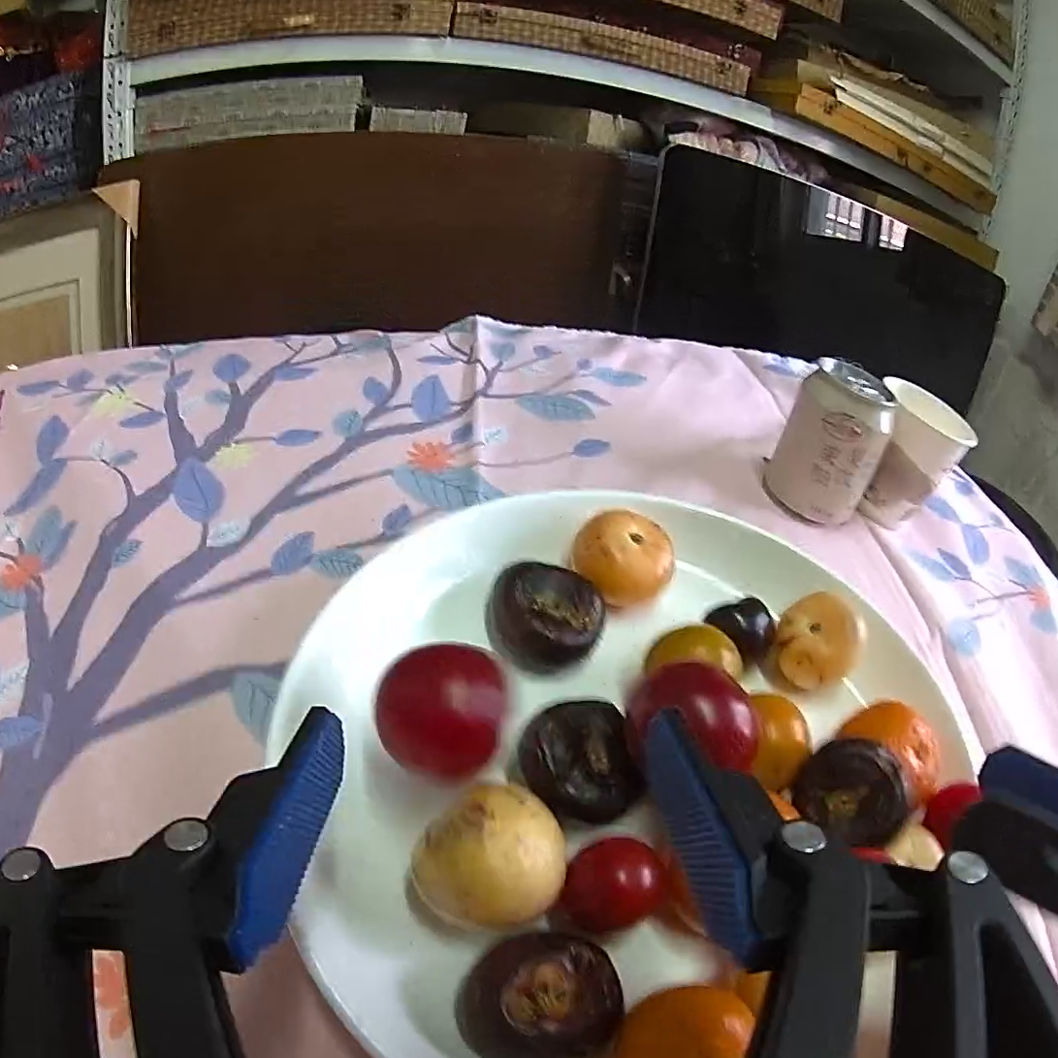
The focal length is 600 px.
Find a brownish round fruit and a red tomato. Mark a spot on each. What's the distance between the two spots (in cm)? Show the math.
Brownish round fruit: at (624, 551), depth ≈ 23.4 cm
Red tomato: at (440, 704), depth ≈ 15.5 cm
Difference in the image plane ≈ 7.9 cm
Depth difference = 23.4 − 15.5 = 7.9 cm
Straight-line distance = √(difference in the image plane² + depth difference²) = √(7.9² + 7.9²) = 11.2 cm
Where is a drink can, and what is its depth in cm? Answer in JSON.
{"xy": [833, 441], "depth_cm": 29.6}
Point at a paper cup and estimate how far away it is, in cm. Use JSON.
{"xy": [930, 437], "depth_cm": 28.3}
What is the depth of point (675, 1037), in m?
0.101
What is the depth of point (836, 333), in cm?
97.9
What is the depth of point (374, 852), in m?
0.160
